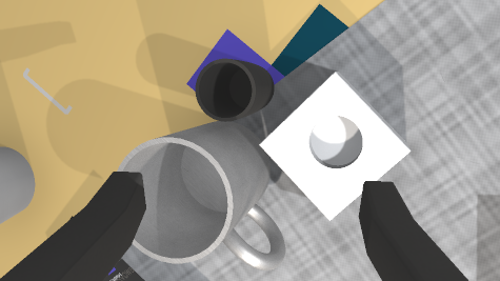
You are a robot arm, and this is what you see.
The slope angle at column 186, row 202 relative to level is 90°.
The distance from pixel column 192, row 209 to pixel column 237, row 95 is 9.0 centimetres.
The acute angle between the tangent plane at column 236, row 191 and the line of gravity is 1°.
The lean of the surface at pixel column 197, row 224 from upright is 0°.
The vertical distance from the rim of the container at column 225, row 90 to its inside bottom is 5.9 centimetres.
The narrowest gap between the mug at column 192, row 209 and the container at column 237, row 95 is 0.9 centimetres.
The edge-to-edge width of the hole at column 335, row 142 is 3.4 centimetres.
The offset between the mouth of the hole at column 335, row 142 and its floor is 1.1 centimetres.
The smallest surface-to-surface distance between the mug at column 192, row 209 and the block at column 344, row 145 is 0.8 centimetres.
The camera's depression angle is 74°.
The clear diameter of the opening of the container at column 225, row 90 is 3.3 centimetres.
